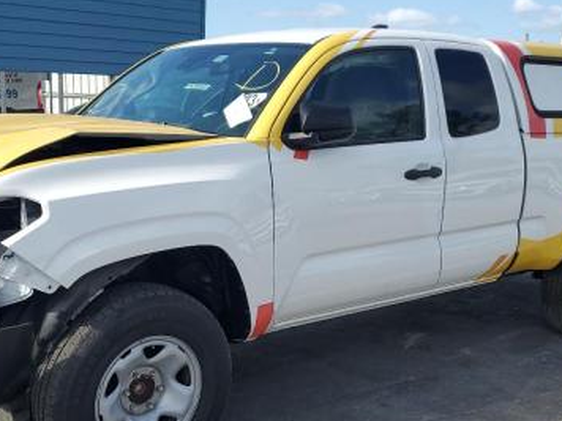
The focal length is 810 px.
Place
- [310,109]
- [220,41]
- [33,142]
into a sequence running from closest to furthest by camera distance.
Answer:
1. [33,142]
2. [310,109]
3. [220,41]

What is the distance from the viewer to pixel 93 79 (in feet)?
70.8

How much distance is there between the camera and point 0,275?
10.0 ft

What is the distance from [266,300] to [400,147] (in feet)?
3.67

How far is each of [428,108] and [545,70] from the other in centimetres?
131

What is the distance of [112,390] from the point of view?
10.7 feet

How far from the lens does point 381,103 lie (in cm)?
424

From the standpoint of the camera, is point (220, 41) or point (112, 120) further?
point (220, 41)

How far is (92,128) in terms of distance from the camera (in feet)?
11.2

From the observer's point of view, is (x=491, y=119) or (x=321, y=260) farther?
(x=491, y=119)

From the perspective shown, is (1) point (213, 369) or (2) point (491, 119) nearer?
(1) point (213, 369)

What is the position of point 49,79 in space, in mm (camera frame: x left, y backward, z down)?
(5143, -18123, -2907)

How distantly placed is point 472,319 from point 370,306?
2166mm

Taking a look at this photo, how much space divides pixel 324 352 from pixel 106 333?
239 centimetres

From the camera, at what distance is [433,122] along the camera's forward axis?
14.5 ft

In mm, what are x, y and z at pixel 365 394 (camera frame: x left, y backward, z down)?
(-475, -4539, 1039)

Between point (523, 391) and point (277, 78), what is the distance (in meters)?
2.32

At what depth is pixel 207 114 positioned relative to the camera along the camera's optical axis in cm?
397

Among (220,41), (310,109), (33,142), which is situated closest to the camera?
(33,142)

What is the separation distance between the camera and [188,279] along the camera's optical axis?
372 centimetres

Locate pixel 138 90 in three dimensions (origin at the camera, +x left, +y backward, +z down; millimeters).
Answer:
(820, -4684, -686)

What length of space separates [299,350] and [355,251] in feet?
4.72

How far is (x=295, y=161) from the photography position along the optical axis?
3.74 meters
